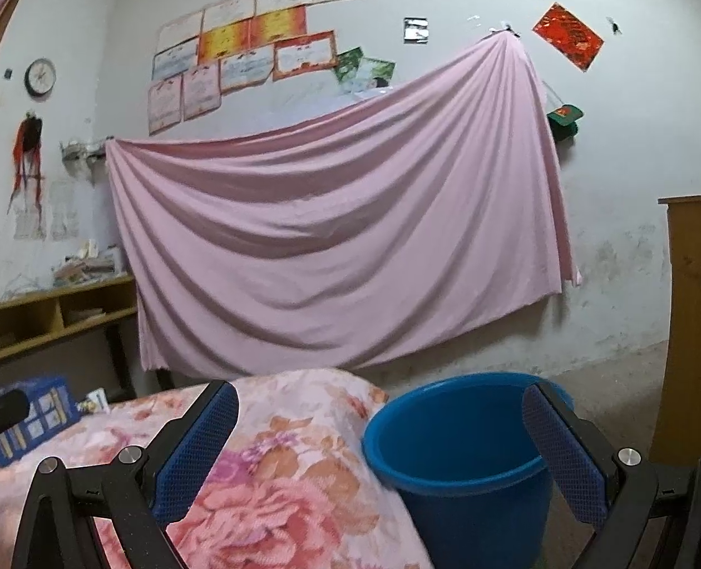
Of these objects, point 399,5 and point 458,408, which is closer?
point 458,408

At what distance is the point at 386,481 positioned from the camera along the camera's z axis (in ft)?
1.016

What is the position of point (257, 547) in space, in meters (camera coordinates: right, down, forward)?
(-0.064, 0.169, 0.167)

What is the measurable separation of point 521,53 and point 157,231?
65.74 inches

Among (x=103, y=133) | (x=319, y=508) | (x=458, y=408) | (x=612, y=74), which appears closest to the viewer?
(x=319, y=508)

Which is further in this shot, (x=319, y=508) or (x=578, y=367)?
(x=578, y=367)

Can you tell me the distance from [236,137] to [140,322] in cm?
84.8

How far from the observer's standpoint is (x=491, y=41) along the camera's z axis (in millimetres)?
1084

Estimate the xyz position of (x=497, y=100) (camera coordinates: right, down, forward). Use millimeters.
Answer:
(557, -715, 1097)

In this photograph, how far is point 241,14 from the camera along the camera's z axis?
119.1cm

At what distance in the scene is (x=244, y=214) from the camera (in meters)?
1.238

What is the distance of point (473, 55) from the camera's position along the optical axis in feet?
3.615

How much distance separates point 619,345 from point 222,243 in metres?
1.795

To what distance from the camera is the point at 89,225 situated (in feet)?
4.347

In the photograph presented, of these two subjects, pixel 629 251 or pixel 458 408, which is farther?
pixel 629 251

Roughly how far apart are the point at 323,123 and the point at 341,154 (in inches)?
5.67

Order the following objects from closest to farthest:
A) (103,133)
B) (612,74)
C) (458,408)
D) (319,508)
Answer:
(319,508) → (458,408) → (612,74) → (103,133)

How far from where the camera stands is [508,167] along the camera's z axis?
111.7 cm

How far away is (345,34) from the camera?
3.838 feet

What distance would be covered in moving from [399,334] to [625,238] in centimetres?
111.0

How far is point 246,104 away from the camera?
4.081ft

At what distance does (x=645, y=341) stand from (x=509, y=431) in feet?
4.590

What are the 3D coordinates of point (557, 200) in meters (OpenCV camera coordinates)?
(0.767, -0.316, 1.079)
